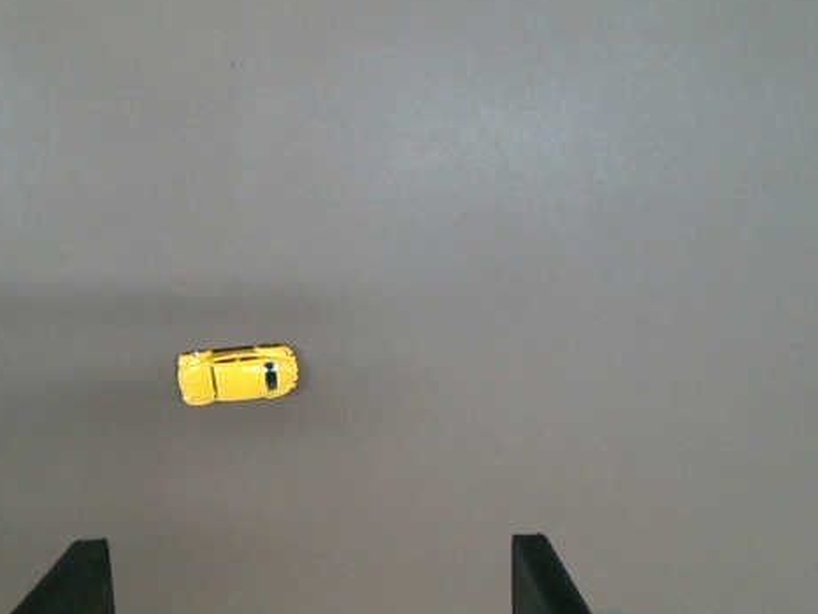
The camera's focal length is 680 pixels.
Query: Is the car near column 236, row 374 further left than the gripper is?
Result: yes
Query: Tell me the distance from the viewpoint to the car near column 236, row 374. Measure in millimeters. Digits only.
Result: 596
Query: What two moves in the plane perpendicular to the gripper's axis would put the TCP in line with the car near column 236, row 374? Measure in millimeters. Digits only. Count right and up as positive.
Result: [-93, -56]
